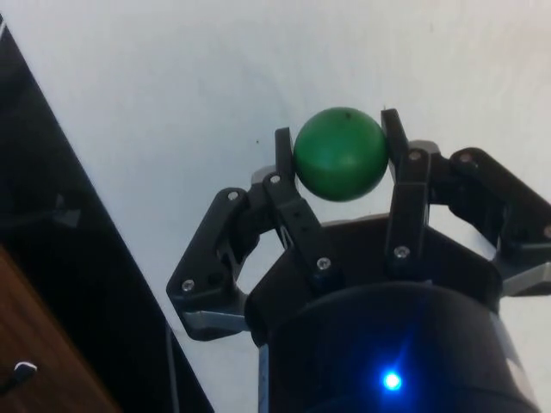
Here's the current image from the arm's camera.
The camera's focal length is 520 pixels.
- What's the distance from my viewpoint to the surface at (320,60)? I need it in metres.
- 0.403 metres.
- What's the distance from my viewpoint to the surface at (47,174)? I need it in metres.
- 0.685 metres.
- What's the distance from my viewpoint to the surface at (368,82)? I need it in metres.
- 0.410 metres.
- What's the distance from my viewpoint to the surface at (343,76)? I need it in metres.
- 0.410 metres.
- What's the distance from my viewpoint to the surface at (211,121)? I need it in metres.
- 0.454 metres.
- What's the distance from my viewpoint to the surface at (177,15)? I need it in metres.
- 0.395 metres.
